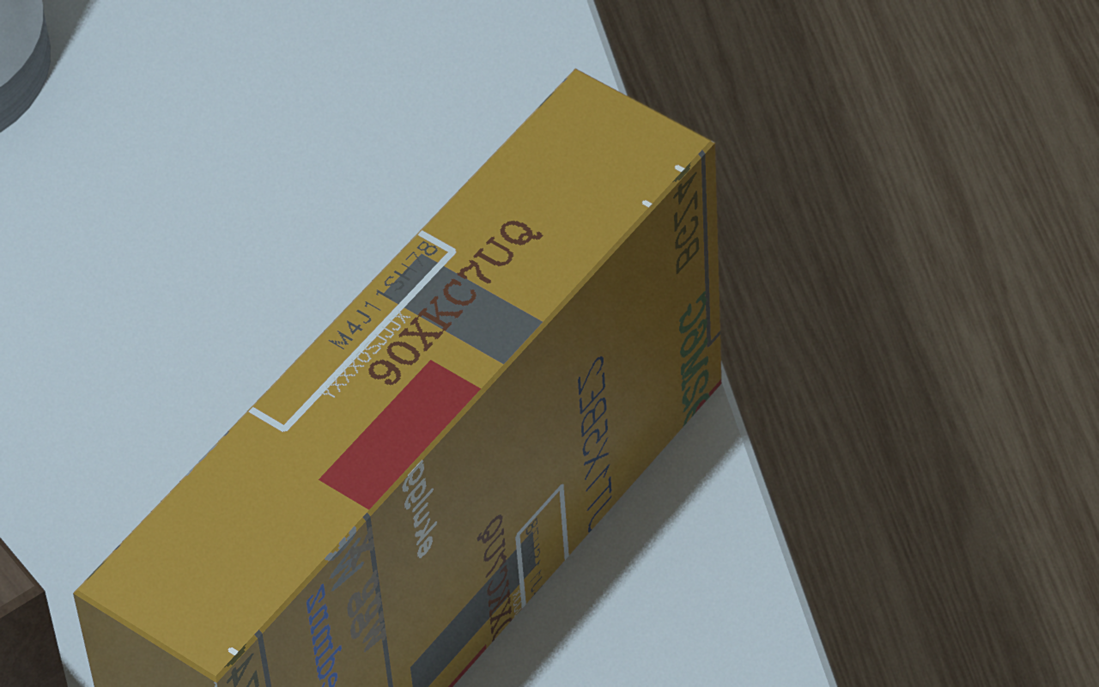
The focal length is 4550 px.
**Which would the camera see as farther away: the surface at [1070, 401] or the box at [440, 425]?**
The surface at [1070, 401].

**Estimate the distance from the camera to the surface at [641, 95]. Report lengths in metres.**
About 2.08 m.

**Checking: how far is the surface at [927, 187] from my camera right now? Report lengths in metres.**
About 2.04 m.

**I want to know how far the box at [440, 425] is from the surface at [1070, 401]. Report lengths in metres.**
About 1.05 m.

**what is distance of the surface at [211, 577] to the camera
Report lengths in metres.**
About 0.92 m.

